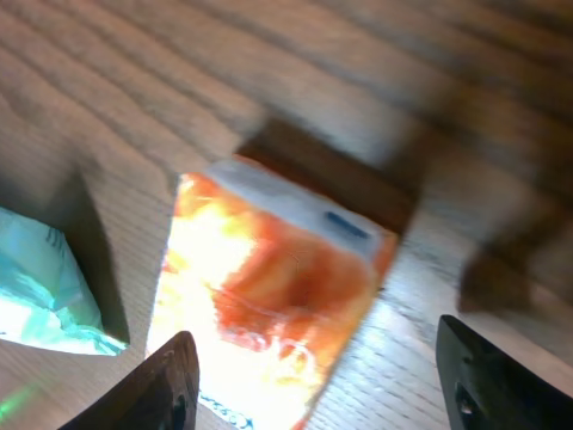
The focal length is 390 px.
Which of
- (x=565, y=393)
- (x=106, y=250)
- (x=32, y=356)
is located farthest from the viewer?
(x=32, y=356)

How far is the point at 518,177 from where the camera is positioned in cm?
8.3

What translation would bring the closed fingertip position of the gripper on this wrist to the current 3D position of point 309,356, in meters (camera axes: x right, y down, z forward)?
(0.002, 0.002, 0.004)

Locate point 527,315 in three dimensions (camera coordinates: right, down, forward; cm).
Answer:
(5.9, 2.5, 9.2)

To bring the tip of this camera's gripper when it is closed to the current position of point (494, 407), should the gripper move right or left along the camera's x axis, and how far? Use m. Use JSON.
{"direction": "right", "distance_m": 0.036}

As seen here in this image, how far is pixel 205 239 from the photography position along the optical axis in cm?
9.7

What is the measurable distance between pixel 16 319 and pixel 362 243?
0.138 metres

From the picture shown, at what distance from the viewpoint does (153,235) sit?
0.145m

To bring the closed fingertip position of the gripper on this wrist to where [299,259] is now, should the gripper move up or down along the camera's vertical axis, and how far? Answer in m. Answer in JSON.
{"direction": "up", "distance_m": 0.024}

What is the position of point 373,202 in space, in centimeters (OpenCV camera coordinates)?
(2.3, -0.3, 10.1)

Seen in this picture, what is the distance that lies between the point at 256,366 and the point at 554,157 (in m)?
0.087

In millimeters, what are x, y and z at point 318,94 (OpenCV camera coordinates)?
(8, -30, 97)

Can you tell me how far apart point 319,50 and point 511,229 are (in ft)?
0.204

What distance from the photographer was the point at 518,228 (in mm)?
86

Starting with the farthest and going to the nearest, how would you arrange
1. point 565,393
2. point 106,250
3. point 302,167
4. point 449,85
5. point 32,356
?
point 32,356
point 106,250
point 302,167
point 449,85
point 565,393

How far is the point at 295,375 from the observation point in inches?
4.02

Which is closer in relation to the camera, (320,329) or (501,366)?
(501,366)

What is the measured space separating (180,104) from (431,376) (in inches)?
4.32

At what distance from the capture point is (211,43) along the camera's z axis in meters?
0.106

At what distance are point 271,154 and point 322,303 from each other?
0.044 m

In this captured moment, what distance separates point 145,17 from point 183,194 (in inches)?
2.20

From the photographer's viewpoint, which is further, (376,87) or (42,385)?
(42,385)

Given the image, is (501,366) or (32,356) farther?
(32,356)

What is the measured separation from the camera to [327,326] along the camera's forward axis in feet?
0.311

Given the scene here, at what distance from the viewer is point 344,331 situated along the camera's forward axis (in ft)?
0.314

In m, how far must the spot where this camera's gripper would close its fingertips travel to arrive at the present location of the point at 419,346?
0.037

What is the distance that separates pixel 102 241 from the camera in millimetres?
160
